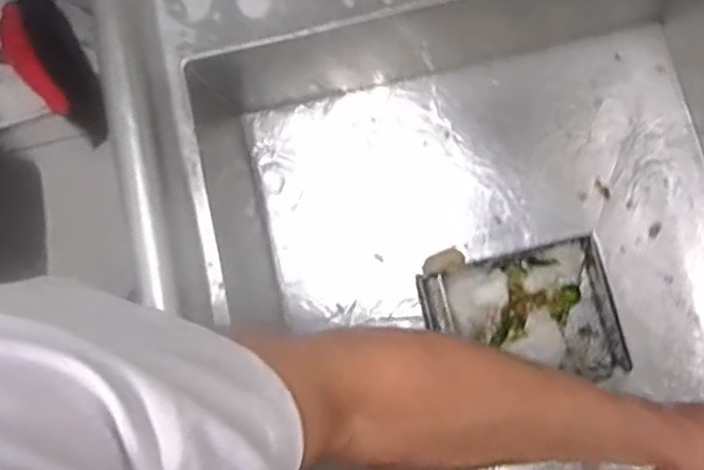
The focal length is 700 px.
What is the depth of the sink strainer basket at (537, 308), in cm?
79.6
